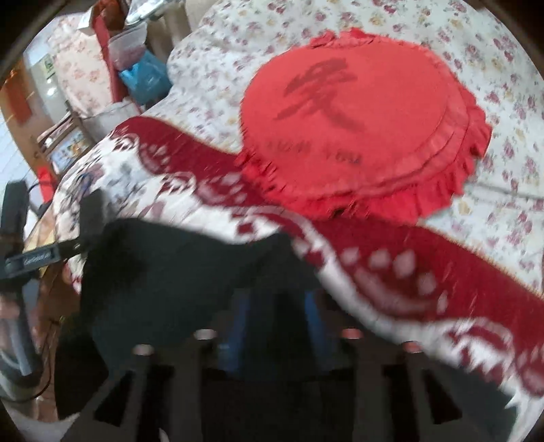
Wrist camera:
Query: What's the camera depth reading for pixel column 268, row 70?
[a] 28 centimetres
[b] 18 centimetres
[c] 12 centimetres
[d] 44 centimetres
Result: a
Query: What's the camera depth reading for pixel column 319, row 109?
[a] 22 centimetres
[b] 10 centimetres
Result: a
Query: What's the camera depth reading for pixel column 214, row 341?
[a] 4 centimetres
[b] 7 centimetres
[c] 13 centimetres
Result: b
